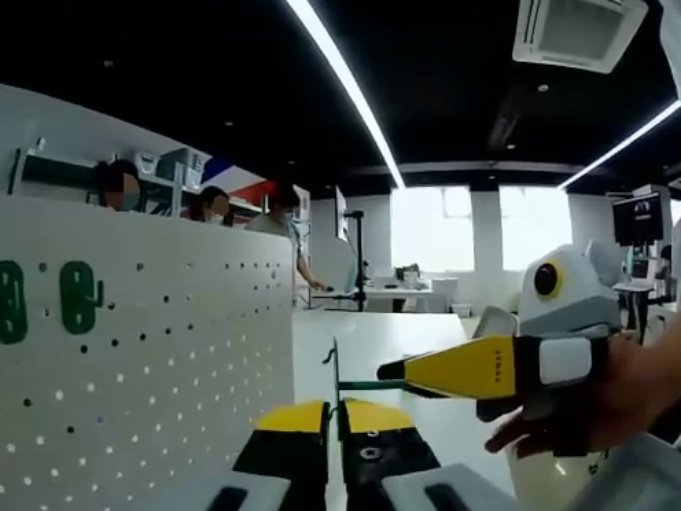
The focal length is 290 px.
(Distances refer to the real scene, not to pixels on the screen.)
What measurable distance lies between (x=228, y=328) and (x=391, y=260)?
5.424 m

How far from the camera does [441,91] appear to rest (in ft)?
9.308

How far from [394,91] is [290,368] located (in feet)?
10.998

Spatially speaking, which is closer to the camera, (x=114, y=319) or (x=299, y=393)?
(x=114, y=319)

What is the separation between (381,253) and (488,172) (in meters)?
2.736

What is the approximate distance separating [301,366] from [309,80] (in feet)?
9.098

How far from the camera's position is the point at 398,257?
18.235ft

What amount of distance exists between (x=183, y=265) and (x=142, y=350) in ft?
0.258

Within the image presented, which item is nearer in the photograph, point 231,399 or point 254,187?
point 231,399

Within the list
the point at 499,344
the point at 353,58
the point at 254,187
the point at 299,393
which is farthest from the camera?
the point at 254,187

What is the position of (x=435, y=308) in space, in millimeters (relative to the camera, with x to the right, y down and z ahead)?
(1194, 651, 3452)

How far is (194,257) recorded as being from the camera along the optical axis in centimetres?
22.6

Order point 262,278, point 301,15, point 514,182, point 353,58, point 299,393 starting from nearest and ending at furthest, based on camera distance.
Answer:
point 262,278 → point 299,393 → point 301,15 → point 353,58 → point 514,182

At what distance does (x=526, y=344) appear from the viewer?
0.099 metres

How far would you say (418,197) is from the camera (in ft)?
18.253

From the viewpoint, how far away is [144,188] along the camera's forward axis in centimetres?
233.6

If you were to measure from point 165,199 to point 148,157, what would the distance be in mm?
676

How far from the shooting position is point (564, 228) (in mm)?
4716

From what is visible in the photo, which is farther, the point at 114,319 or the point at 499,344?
the point at 114,319

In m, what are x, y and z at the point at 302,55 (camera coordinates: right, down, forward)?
(-0.325, -1.840, 2.198)

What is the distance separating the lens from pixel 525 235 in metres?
4.943

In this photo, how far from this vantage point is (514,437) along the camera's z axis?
147mm

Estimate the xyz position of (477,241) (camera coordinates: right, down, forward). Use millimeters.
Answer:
(2654, -292, 5204)
